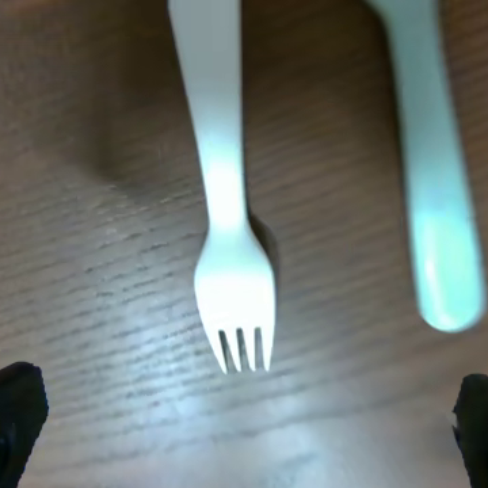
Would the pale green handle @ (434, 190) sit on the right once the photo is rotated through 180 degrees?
no

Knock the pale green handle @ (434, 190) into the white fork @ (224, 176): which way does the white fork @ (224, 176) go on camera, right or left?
left

